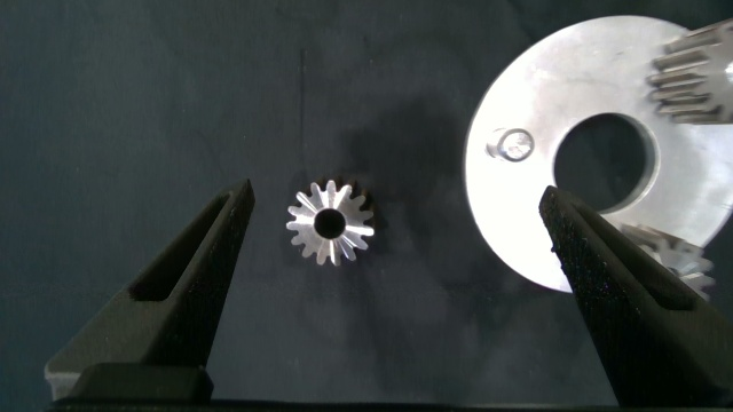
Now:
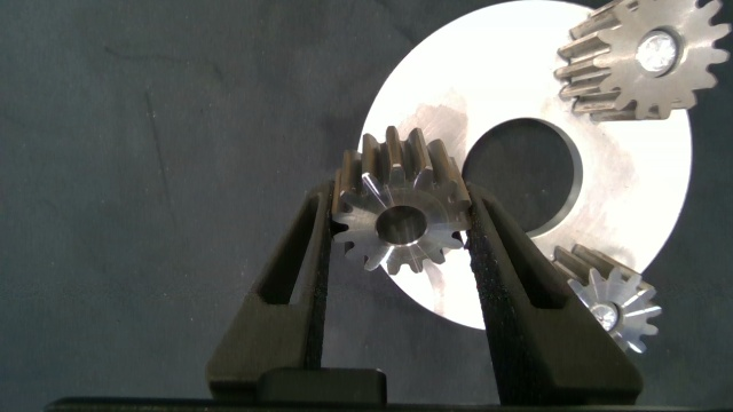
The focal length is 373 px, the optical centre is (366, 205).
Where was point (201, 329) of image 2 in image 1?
[306, 259]
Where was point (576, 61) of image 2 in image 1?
[669, 70]
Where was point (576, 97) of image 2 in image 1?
[662, 101]
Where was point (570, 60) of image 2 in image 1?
[663, 69]
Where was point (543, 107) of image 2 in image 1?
[631, 106]
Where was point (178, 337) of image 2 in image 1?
[285, 264]
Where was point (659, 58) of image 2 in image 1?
out of view
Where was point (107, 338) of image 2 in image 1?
hidden
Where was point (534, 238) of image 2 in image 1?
[606, 215]
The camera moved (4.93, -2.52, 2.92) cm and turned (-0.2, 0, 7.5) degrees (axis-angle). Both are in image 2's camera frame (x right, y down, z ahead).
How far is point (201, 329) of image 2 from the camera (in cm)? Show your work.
Match in image 1: (306, 259)
Lens distortion: small
With the camera's turn undone = (306, 259) rotated by (0.2, 0, -7.5) degrees = (314, 265)
Shift in x = 314 − 201 = 113 px
Pixels from centre = 314 − 366 = -52 px
Depth = (focal length × move right − pixels from centre × move ahead) / shift = (373 × 4.93 − (-52) × 2.92) / 113 = (1838.89 − (-151.84)) / 113 = 1990.73 / 113 = 17.6 cm
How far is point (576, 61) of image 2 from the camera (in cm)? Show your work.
Match in image 1: (669, 70)
Lens distortion: small
With the camera's turn undone = (669, 70) rotated by (0.2, 0, -7.5) degrees = (649, 30)
Shift in x = 649 − 576 = 73 px
Pixels from centre = 649 − 366 = 283 px
Depth = (focal length × move right − pixels from centre × move ahead) / shift = (373 × 4.93 − 283 × 2.92) / 73 = (1838.89 − 826.36) / 73 = 1012.53 / 73 = 13.9 cm
